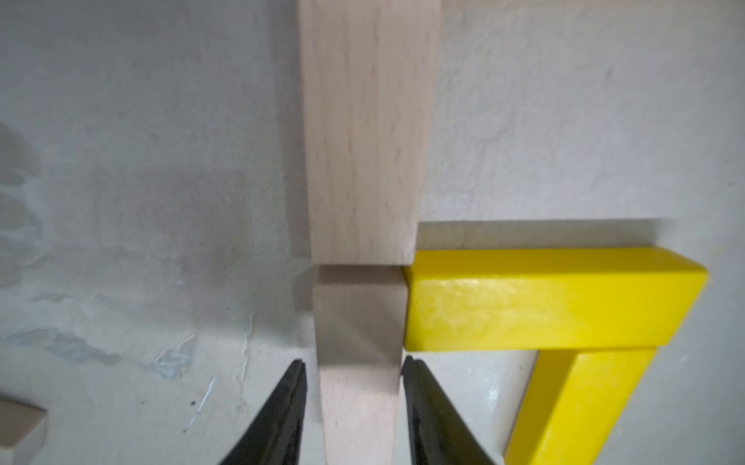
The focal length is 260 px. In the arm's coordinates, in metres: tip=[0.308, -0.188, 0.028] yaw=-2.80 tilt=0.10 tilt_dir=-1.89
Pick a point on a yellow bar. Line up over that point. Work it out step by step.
Yellow bar: at (580, 388)
Spot straight below the gripper: (363, 374)
Error right in the image ≈ 0.079 m
Error up in the image ≈ -0.006 m
Image right, in the arm's axes = (cos(yaw), sin(yaw)) = (cos(-2.80), sin(-2.80)) = (-0.942, -0.335)
Image up, in the arm's axes = (-sin(yaw), cos(yaw)) = (0.335, -0.942)
Move = error right * image right + error up * image up = 0.079 * (-0.942, -0.335) + (-0.006) * (0.335, -0.942) = (-0.076, -0.021) m
Goal = tip + move = (0.308, -0.188) + (-0.076, -0.021) = (0.232, -0.209) m
Distance to move = sqrt((-0.076)^2 + (-0.021)^2) = 0.079 m
Lined up to begin with (within 0.02 m)? 0.079 >= 0.02, so no
